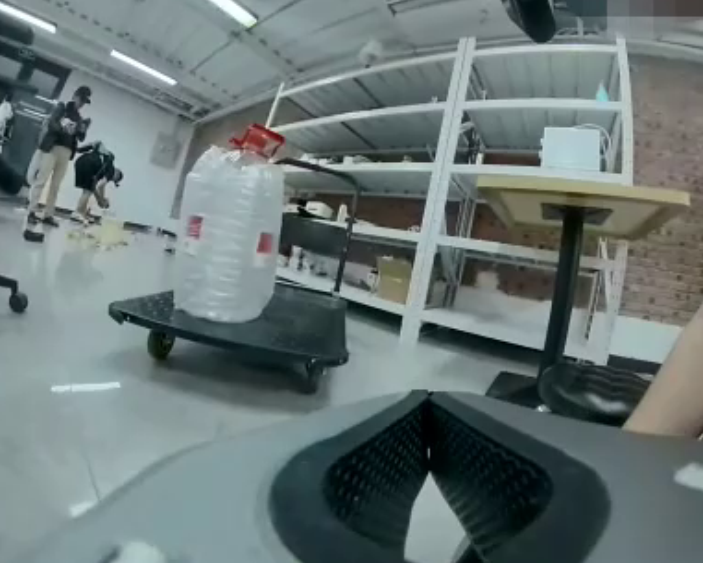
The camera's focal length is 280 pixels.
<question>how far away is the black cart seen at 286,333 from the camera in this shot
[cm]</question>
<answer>around 76.6 cm</answer>
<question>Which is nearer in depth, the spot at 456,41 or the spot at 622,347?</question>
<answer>the spot at 622,347</answer>
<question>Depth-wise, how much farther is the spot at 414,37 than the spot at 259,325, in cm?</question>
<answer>around 125.9 cm</answer>
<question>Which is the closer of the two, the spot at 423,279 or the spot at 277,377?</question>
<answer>the spot at 277,377</answer>
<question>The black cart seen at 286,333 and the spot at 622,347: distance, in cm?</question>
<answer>around 195.5 cm</answer>
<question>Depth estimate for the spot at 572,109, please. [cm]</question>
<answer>around 98.0 cm</answer>
